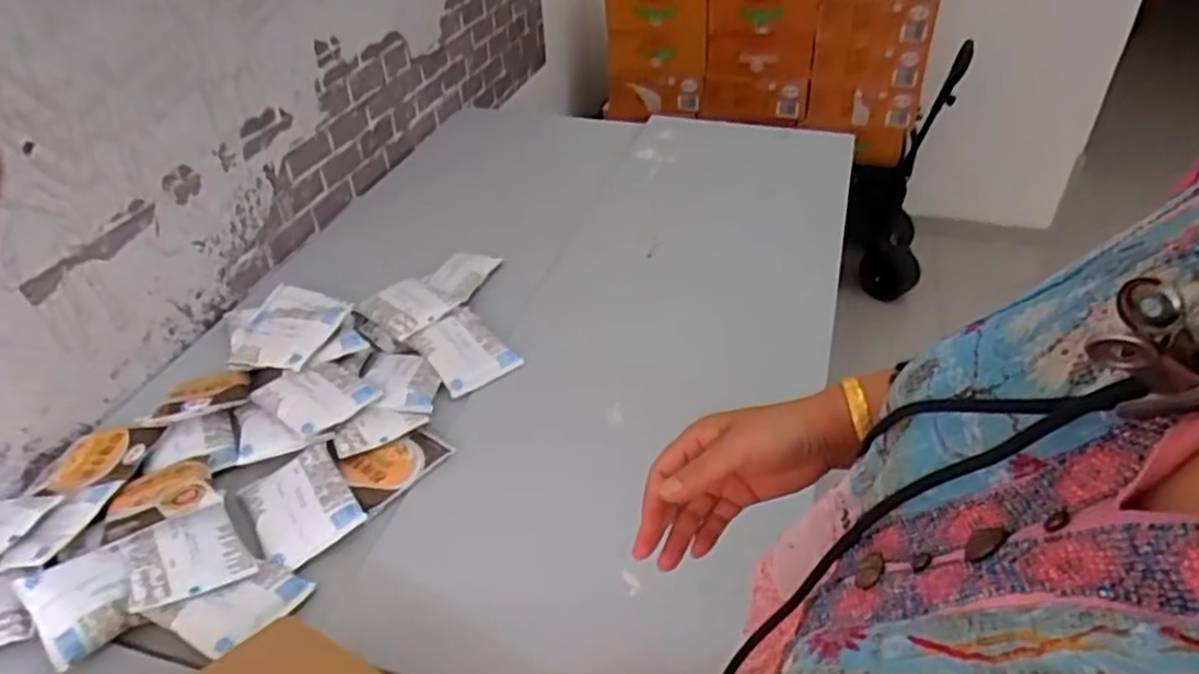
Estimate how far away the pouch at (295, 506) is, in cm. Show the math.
Opposite edges: (257, 536), (346, 481)
Actual span ≈ 10.4 cm
Span in the image = sqrt((346 - 257)^2 + (536 - 481)^2) = 105 px
Focal length ≈ 750 px
Depth = focal length * actual span / span in the image = 750 * 10.4 / 105 = 74.3 cm
